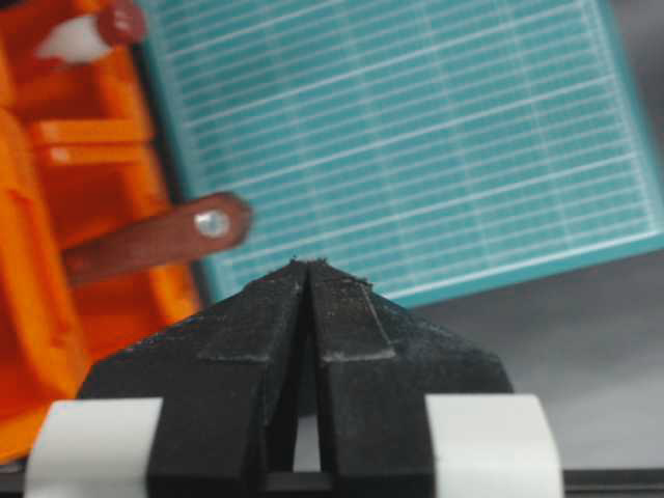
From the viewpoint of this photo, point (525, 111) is 16 inches away.
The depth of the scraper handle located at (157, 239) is 11 inches.
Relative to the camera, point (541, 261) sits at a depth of 16 inches.
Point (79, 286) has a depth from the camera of 13 inches.
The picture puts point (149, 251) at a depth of 11 inches.
